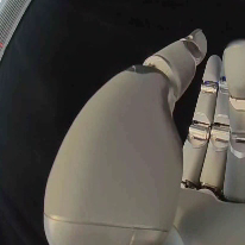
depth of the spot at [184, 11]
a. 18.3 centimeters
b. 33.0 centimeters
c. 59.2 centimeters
c.
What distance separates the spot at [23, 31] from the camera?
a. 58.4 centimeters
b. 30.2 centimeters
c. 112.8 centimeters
c.
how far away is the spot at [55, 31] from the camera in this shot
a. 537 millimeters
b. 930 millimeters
b.
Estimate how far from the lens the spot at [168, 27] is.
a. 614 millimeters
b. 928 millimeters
a.
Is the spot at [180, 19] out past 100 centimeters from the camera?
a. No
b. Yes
a.
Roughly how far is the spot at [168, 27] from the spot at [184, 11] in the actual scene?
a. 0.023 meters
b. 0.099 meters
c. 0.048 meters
b.
